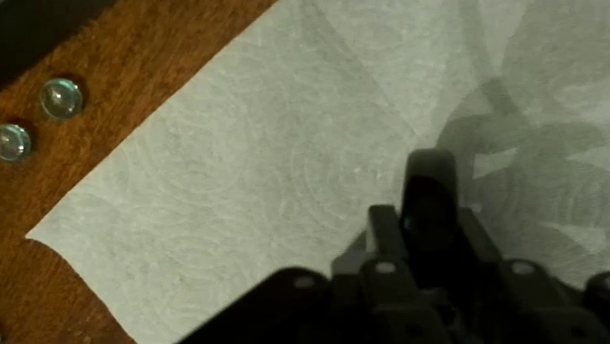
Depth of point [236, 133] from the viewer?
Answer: about 24.4 cm
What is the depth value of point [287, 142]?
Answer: about 24.1 cm
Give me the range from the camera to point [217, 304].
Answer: about 26.8 cm
